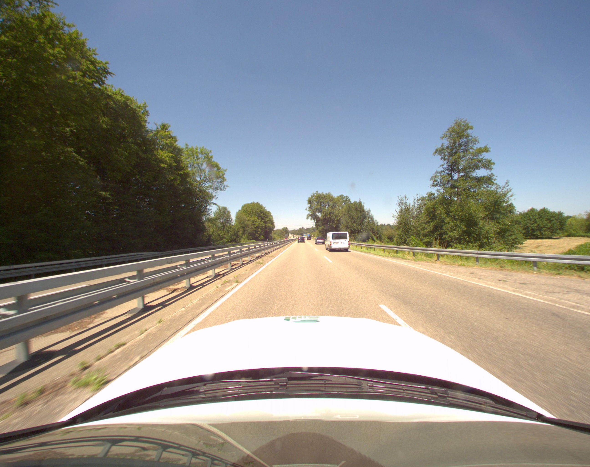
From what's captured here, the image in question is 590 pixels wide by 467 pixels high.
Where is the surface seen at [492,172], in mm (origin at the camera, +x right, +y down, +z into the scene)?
(23405, -7122, 26691)

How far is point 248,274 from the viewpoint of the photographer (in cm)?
940

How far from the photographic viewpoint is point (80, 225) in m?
14.3

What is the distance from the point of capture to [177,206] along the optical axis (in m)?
26.2

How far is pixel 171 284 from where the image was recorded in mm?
5360

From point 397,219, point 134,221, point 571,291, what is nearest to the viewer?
point 571,291

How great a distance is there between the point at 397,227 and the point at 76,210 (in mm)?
29536

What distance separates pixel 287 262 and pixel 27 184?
50.5 feet

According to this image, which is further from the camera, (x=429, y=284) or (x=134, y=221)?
(x=134, y=221)

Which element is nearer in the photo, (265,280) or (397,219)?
(265,280)

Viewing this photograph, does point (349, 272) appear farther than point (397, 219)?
No

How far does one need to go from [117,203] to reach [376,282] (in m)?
22.3

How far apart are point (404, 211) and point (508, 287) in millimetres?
20027

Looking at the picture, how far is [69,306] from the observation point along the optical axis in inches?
142

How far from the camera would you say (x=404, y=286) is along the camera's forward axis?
671 centimetres

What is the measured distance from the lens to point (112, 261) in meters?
15.9

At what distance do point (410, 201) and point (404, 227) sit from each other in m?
4.05

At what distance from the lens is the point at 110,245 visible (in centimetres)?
1905

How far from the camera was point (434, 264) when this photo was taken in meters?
11.7

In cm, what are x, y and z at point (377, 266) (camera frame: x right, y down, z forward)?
(388, 170, 1096)

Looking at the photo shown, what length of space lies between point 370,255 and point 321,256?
3.81 m

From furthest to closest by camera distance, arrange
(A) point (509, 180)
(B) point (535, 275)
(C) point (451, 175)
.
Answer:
(C) point (451, 175) > (A) point (509, 180) > (B) point (535, 275)

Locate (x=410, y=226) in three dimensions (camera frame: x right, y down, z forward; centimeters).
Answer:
(1251, -59, 2483)
